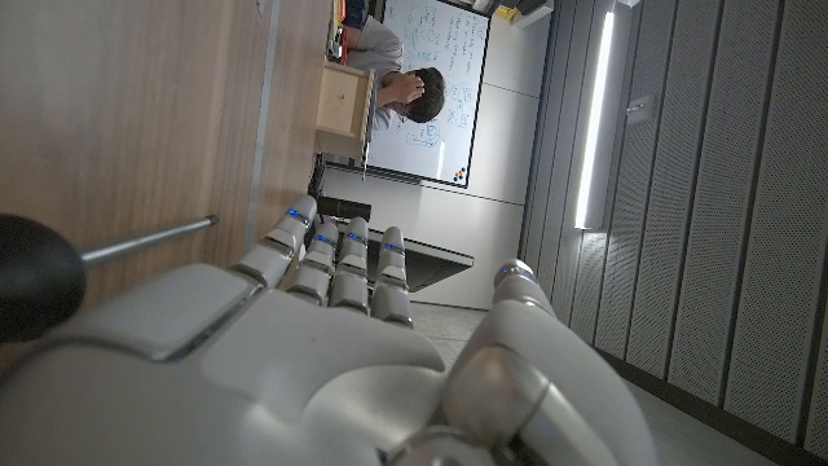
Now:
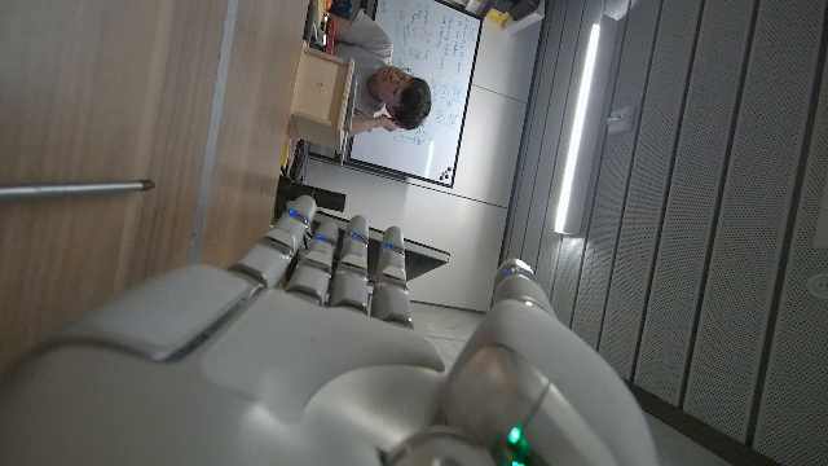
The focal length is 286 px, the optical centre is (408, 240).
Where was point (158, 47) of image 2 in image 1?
[217, 85]
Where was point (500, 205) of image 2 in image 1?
[515, 202]
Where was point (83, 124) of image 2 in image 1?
[162, 170]
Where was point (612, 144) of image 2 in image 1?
[633, 134]
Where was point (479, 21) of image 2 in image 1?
[487, 18]
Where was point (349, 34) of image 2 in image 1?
[361, 41]
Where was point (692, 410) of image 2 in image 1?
[734, 410]
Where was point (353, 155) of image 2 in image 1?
[369, 162]
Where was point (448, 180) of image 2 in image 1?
[462, 181]
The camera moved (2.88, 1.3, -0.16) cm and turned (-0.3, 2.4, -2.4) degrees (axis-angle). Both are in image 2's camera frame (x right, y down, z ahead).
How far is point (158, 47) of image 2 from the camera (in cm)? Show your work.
In image 1: (217, 85)
Lens distortion: small, but non-square pixels can throw off triangulation
Depth by eye ≈ 16.9 cm
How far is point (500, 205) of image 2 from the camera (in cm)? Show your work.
In image 1: (515, 202)
Lens distortion: small
Without the rotation = (515, 202) rotated by (0.3, -2.4, 2.4) degrees = (503, 205)
Parallax in x = 503 - 500 = 3 px, too small to triangulate
Depth by eye ≈ 246.0 cm
